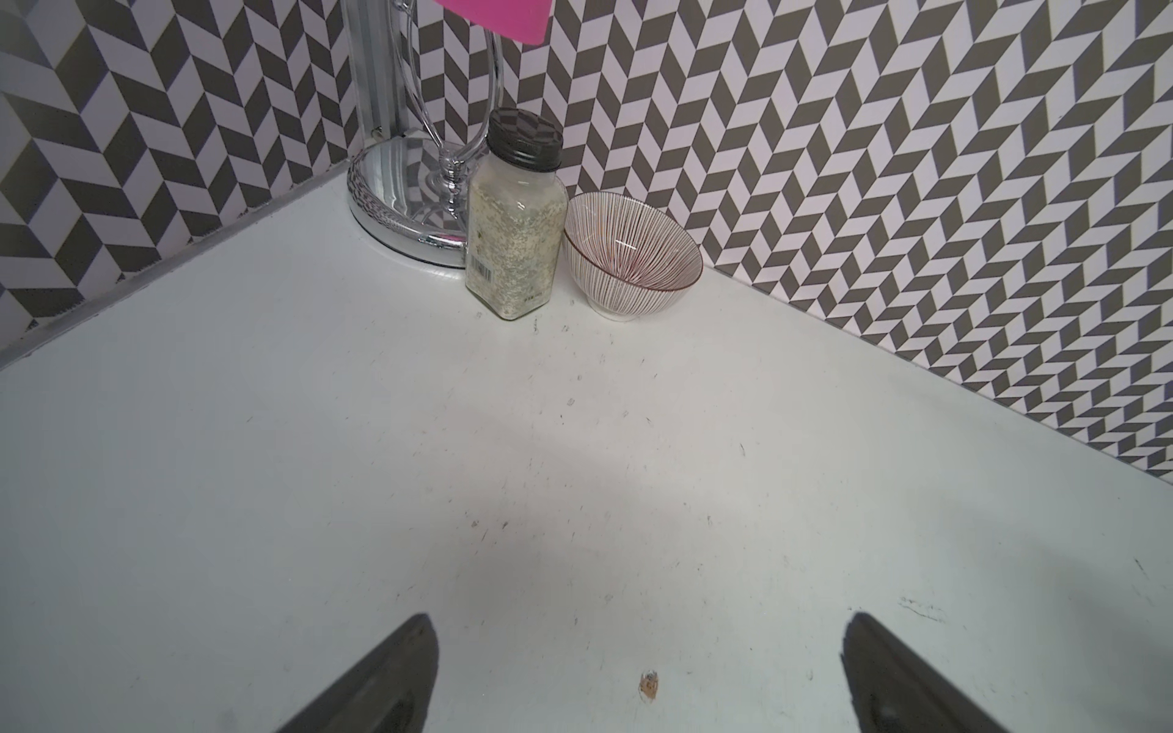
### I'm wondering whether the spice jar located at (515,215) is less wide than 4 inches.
Yes

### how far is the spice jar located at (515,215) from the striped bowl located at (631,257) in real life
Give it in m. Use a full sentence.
The spice jar located at (515,215) lies at a distance from the striped bowl located at (631,257) of about 0.137 meters.

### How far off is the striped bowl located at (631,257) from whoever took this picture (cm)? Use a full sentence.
The camera sees the striped bowl located at (631,257) at a depth of 36.4 centimeters.

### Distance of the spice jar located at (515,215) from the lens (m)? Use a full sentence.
The range from the camera to the spice jar located at (515,215) is 0.247 meters.

